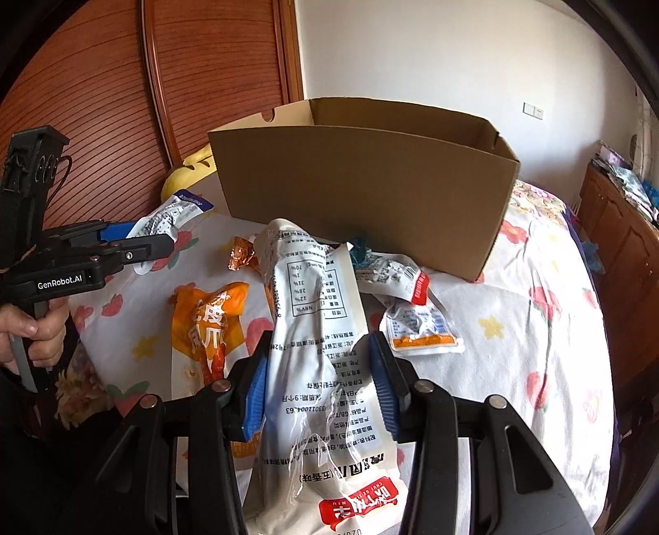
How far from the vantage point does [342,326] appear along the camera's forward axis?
0.355 ft

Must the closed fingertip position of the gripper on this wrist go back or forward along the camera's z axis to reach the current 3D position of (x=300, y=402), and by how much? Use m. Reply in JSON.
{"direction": "back", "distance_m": 0.041}

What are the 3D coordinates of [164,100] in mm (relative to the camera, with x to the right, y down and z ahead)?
(-496, -551, 531)

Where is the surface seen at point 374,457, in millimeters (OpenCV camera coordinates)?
(20, 72, 81)

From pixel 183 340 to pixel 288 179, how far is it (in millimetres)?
163

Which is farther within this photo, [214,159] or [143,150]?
[143,150]

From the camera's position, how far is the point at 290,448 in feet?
0.259

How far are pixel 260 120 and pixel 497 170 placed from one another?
273 millimetres

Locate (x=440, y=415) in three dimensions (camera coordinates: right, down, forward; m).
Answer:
(0.035, 0.041, 0.061)

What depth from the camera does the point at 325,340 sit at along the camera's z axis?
0.103 meters

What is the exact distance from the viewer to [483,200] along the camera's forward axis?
0.144 meters

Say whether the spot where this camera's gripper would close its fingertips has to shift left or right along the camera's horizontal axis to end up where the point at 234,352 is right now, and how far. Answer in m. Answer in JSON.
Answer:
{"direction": "left", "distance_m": 0.061}

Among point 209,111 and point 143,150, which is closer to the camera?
point 143,150

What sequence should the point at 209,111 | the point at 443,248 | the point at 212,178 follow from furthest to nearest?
the point at 209,111 > the point at 212,178 > the point at 443,248

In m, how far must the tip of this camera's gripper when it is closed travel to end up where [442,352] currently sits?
0.083

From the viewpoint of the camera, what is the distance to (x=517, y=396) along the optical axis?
4.76 inches

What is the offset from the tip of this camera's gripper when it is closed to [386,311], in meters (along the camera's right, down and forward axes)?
(0.043, -0.012, 0.042)

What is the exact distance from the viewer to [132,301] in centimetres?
21.1

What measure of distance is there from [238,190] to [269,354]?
0.216 m

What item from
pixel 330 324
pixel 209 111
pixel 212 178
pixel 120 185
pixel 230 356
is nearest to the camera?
pixel 330 324

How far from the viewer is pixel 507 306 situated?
17.4 centimetres

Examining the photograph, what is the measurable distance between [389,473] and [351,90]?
82.86 inches

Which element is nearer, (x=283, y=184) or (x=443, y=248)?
(x=443, y=248)

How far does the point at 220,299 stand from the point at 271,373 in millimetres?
113

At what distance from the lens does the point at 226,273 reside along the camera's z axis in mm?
227

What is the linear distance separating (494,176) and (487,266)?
109 mm

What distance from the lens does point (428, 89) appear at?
127.9 centimetres
